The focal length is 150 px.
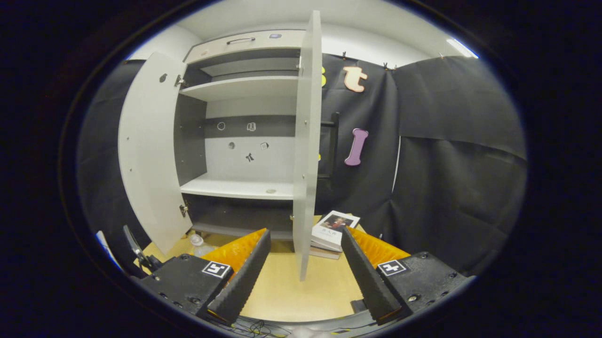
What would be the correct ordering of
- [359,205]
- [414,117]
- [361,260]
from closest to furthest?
1. [361,260]
2. [414,117]
3. [359,205]

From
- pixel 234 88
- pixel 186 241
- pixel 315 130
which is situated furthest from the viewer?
pixel 186 241

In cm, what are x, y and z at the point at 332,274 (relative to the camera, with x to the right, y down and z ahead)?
(12.5, 47.8, 47.6)

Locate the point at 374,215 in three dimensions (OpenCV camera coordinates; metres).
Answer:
(0.625, 0.420, 1.138)

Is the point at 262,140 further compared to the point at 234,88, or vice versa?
the point at 262,140

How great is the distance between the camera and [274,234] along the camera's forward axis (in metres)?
0.635

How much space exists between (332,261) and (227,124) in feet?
2.939

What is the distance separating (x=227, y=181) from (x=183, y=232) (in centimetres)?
35.7

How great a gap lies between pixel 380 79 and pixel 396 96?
0.201 m

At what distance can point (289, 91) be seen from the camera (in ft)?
1.789

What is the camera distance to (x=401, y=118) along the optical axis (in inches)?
34.37

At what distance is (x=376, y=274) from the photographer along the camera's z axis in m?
0.062

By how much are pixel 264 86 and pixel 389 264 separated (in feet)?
2.062

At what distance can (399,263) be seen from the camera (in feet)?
0.207

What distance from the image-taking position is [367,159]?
39.67 inches

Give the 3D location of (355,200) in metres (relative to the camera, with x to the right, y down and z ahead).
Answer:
(0.421, 0.246, 1.114)

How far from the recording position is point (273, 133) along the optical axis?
69.0 cm

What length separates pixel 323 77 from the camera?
839mm

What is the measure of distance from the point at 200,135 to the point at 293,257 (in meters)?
0.806

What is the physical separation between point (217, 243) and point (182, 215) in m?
0.298

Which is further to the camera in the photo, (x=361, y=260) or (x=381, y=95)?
(x=381, y=95)

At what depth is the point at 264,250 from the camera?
0.119 meters

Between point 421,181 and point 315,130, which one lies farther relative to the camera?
point 421,181
